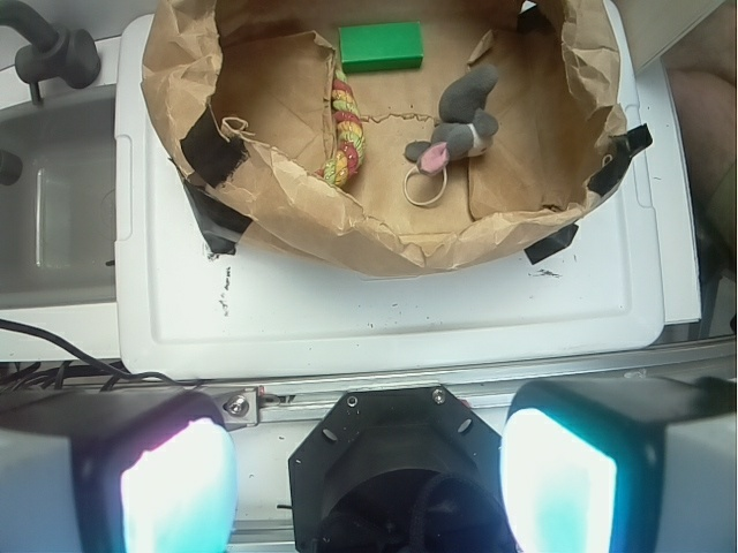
The photo places the white tray @ <381, 304> at a depth of 27.9 cm.
The vector from the metal rail @ <484, 373> to the white tray @ <381, 304> has a length of 9.1 cm.
Compared with the metal rail @ <484, 373>, pixel <39, 264> is farther from the lens by 4.5 cm.
From the look of it, pixel <411, 368> is 27.7 cm from the camera.
The straight-line distance between pixel <639, 59> and pixel <313, 131> is 25.9 cm.
The distance from the camera to pixel <437, 210> is 28.2 cm.
